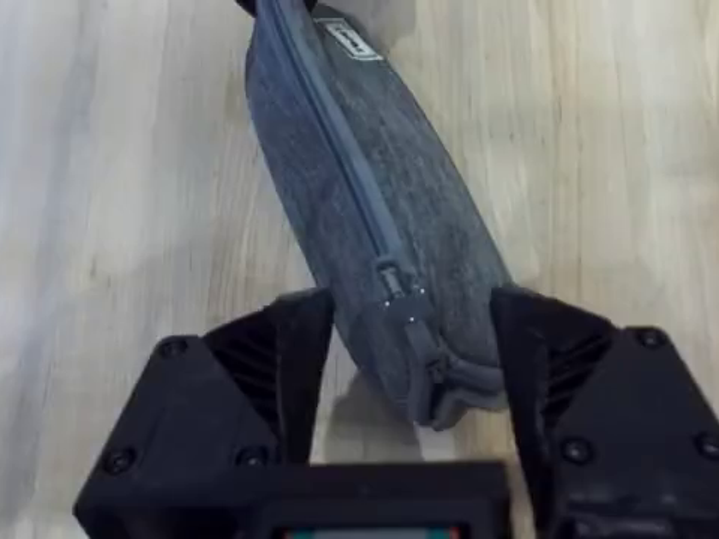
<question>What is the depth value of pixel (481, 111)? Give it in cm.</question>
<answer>~29.9 cm.</answer>
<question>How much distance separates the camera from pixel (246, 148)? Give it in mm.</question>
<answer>~330 mm.</answer>
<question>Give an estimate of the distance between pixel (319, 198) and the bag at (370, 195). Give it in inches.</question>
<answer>~1.7 in.</answer>
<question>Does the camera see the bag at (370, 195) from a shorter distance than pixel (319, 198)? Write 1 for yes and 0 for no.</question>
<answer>1</answer>
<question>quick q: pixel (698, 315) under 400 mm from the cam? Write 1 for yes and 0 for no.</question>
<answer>1</answer>
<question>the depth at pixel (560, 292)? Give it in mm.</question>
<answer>~269 mm.</answer>
